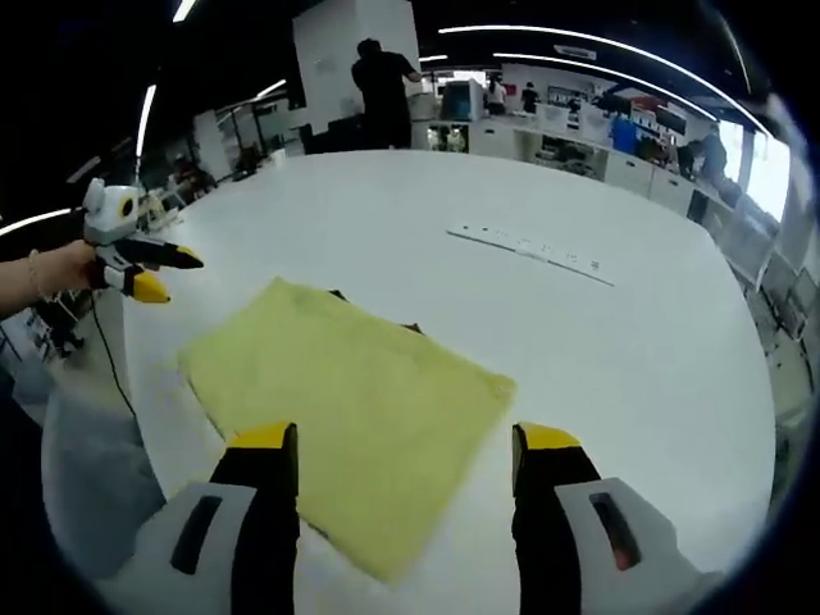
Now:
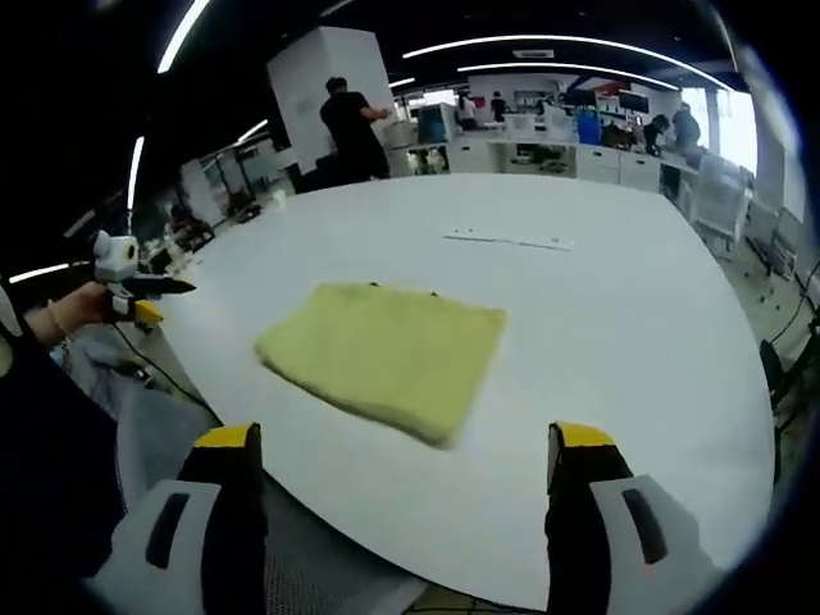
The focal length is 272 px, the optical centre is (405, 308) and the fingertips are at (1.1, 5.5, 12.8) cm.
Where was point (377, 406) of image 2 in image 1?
[310, 499]
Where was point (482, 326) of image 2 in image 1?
[475, 401]
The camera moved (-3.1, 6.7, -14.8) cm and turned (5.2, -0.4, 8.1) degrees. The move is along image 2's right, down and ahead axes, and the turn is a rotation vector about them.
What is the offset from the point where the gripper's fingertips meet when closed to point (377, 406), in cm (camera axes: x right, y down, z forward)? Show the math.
Same point in image 1: (310, 499)
Lens distortion: too large to triangulate
Depth by eye ≈ 30.4 cm
Right of the camera ≈ -3.3 cm
Down from the camera ≈ 11.5 cm
From the fingertips = (right, down, depth) − fingertips = (-3.3, 11.5, 30.4) − (1.1, 5.5, 12.8) = (-4.4, 6.0, 17.6) cm
Would the fingertips close on that exact spot? no
